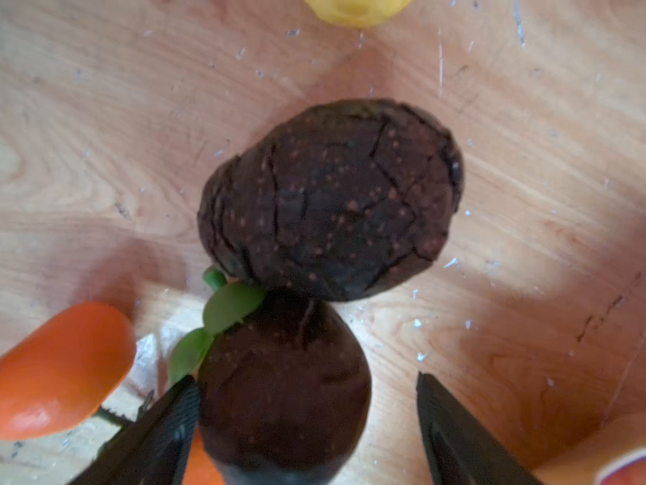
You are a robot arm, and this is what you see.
Report the depth value at the surface at <531, 431>. [centimeters]
Answer:
The camera is 16.5 centimeters from the surface at <531, 431>.
What's the distance to the surface at <187, 299> from the camera position? [centimeters]
Answer:
It's about 11.6 centimeters away.
Camera-wise, the surface at <366, 86> or the surface at <380, 412>, which is closer?
Answer:
The closer one is the surface at <366, 86>.
Give the depth of the surface at <369, 422> relative to the camera. [centimeters]
Answer:
Looks like 14.6 centimeters.
I'd like the distance from the camera to the surface at <27, 236>. [centimeters]
Answer:
About 10.1 centimeters from the camera.
How far is the surface at <447, 256> from me, looking through this camera? [centimeters]
Answer:
Roughly 13.3 centimeters from the viewpoint.
how far between the surface at <380, 412> and the surface at <531, 431>
[centimeters]
Answer:
I get 9.2 centimeters.
